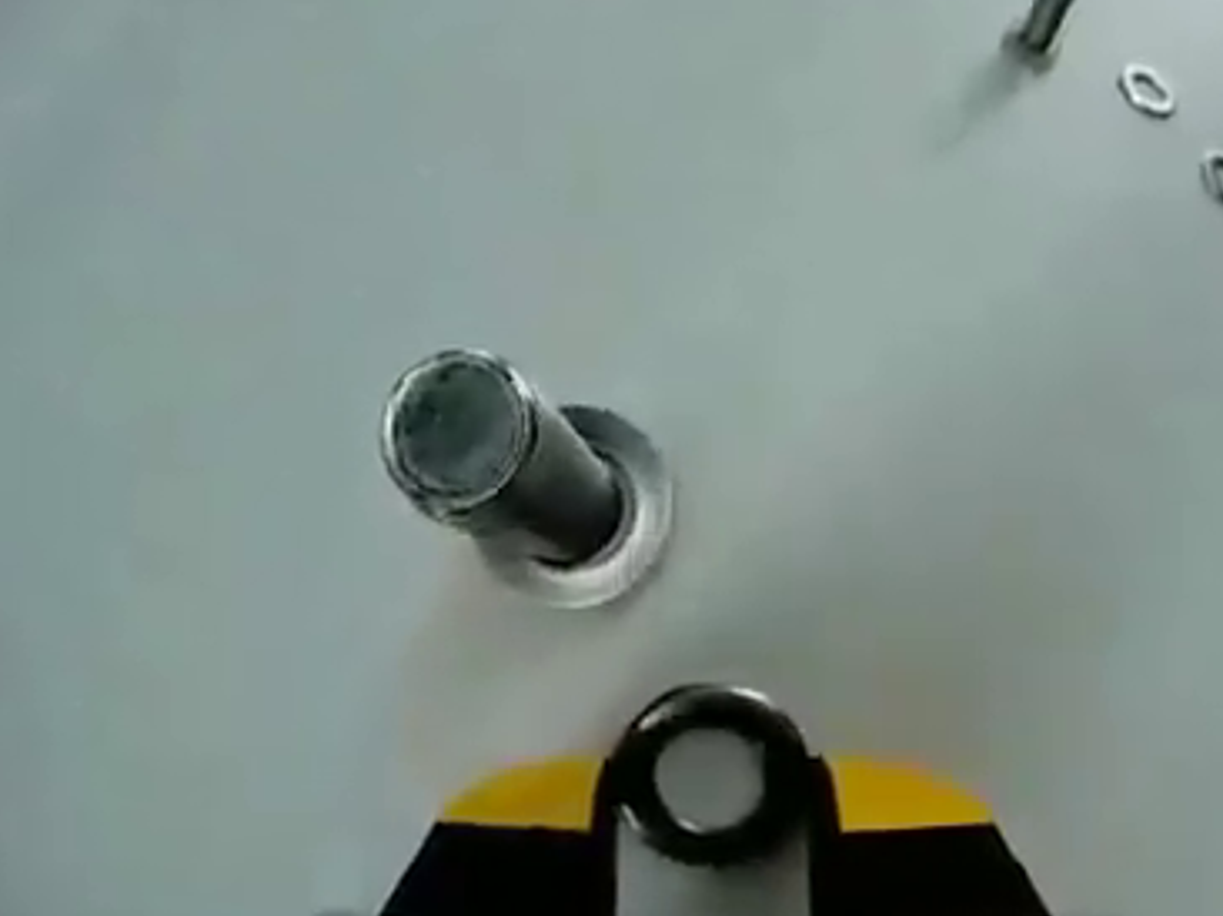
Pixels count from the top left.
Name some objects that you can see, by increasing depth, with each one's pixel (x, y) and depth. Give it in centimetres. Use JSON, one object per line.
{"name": "long metal bolt", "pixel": [469, 442], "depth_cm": 7.3}
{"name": "silver washer", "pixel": [643, 533], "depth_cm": 13.1}
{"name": "small metal ring", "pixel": [1141, 85], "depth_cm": 16.1}

